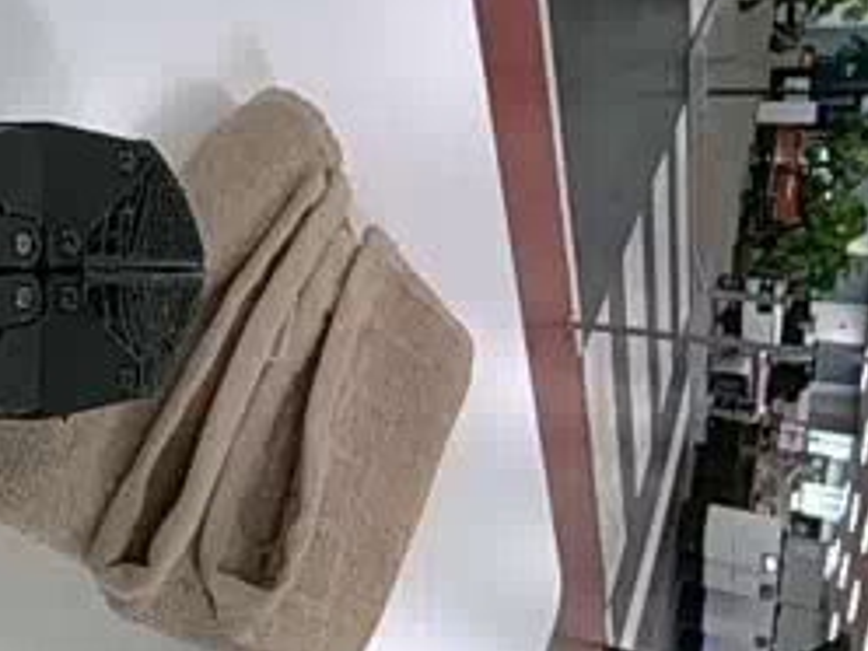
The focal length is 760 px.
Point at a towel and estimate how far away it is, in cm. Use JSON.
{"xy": [390, 414], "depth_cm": 33.8}
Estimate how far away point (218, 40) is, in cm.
30.7
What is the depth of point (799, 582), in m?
8.935
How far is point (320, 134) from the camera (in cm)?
32.1
